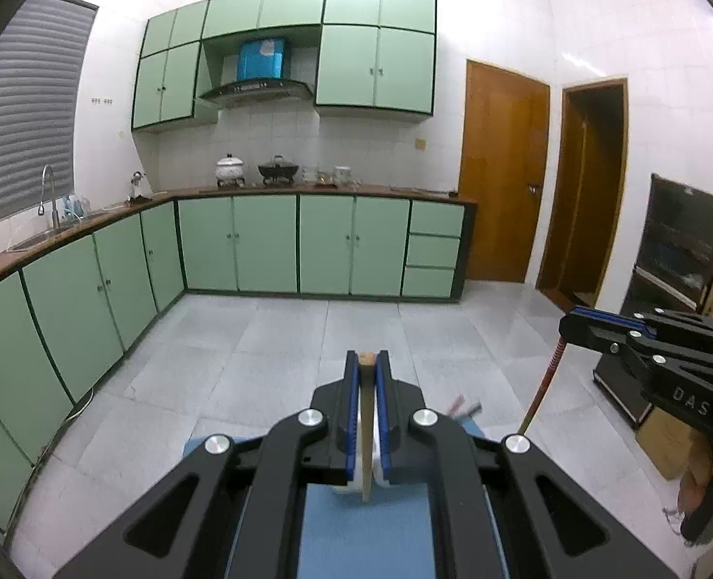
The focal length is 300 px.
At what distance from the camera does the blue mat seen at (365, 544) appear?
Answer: approx. 1.0 ft
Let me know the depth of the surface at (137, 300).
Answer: approx. 4.7 ft
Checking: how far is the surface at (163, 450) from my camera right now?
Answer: approx. 2.9 ft
